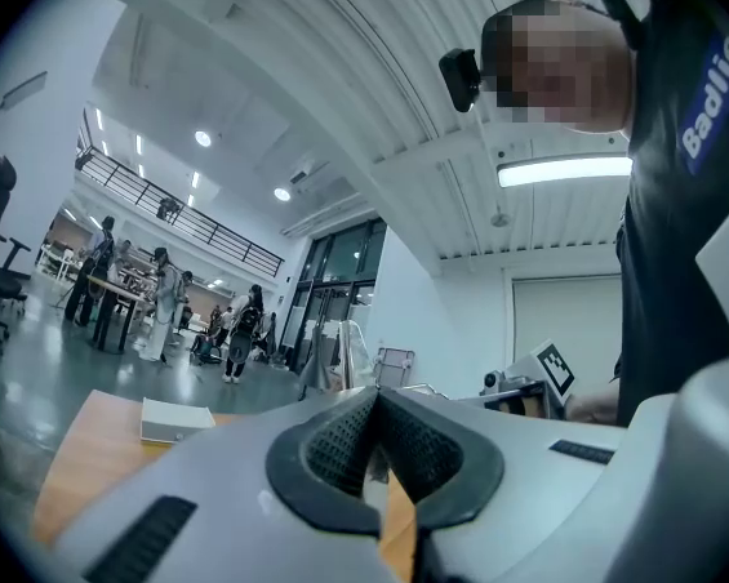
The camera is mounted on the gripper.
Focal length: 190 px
Point (256,248) further away than point (498,359)? -> Yes.
Is point (474,346) less than 200 cm away from where the picture was taken? -> No.
Which one's further back, point (412,328) or point (338,159)? -> point (412,328)
Is point (450,374) or point (271,128) the nearer one? -> point (450,374)
How far is point (498,359) located from point (412,328) (cm)? Just the number. -> 135
